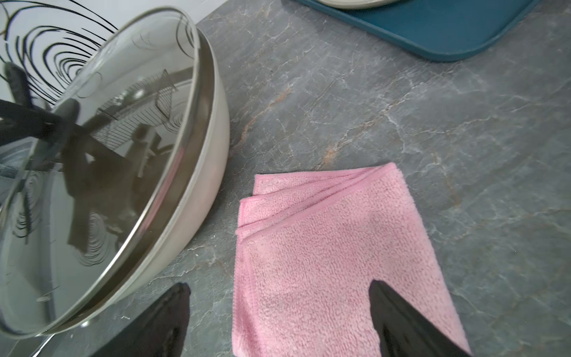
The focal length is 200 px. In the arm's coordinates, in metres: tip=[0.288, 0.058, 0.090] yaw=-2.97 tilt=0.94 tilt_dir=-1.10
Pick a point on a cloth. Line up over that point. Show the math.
Cloth: at (324, 247)
Where the gripper would land: (316, 285)
Error right in the image ≈ 0.008 m
Error up in the image ≈ 0.025 m
Image right, in the arm's axes = (cos(yaw), sin(yaw)) = (cos(-2.97), sin(-2.97)) = (-0.985, -0.171)
Image up, in the arm's axes = (-sin(yaw), cos(yaw)) = (0.171, -0.985)
Move = error right × image right + error up × image up = 0.008 × (-0.985, -0.171) + 0.025 × (0.171, -0.985) = (-0.004, -0.026) m
New position = tip + move = (0.288, 0.058) + (-0.004, -0.026) = (0.284, 0.032) m
Length of the move = √((-0.004)² + (-0.026)²) = 0.026 m
Already lined up (within 0.02 m)? 0.026 ≥ 0.02, so no
